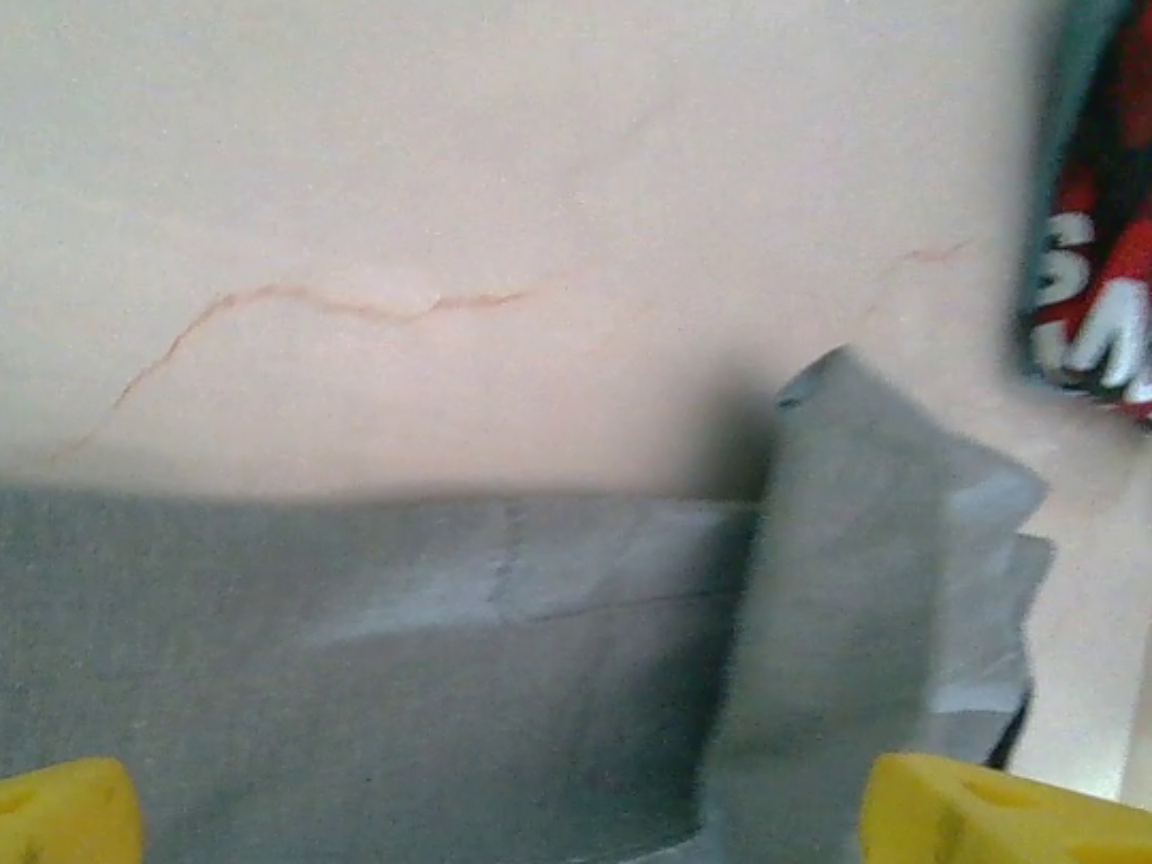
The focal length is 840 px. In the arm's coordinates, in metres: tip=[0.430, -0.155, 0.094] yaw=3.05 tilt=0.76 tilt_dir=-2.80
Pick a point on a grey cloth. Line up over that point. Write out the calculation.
Grey cloth: pixel (408, 732)
Spot straight below the gripper: (236, 644)
Offset right in the image ≈ 0.033 m
Offset up in the image ≈ -0.025 m
Image right, in the arm's axes = (cos(yaw), sin(yaw)) = (cos(3.05), sin(3.05)) = (-0.996, 0.091)
Image up, in the arm's axes = (-sin(yaw), cos(yaw)) = (-0.091, -0.996)
Move = offset right × image right + offset up × image up = 0.033 × (-0.996, 0.091) + (-0.025) × (-0.091, -0.996) = (-0.031, 0.028) m
Goal = tip + move = (0.430, -0.155) + (-0.031, 0.028) = (0.399, -0.127) m
Distance to move = √((-0.031)² + 0.028²) = 0.042 m
Lined up before the move (within 0.02 m)? 0.042 ≥ 0.02, so no
